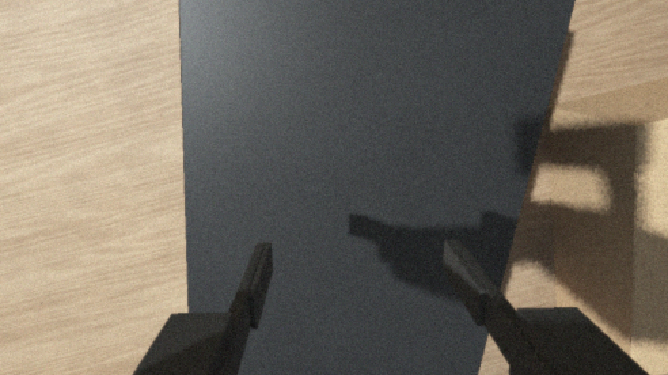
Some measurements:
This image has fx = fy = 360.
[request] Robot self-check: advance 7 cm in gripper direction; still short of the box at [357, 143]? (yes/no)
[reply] no
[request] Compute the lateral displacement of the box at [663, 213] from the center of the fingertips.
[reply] right by 18.0 cm
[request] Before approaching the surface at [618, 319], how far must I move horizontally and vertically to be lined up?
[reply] right by 18.2 cm and down by 9.8 cm
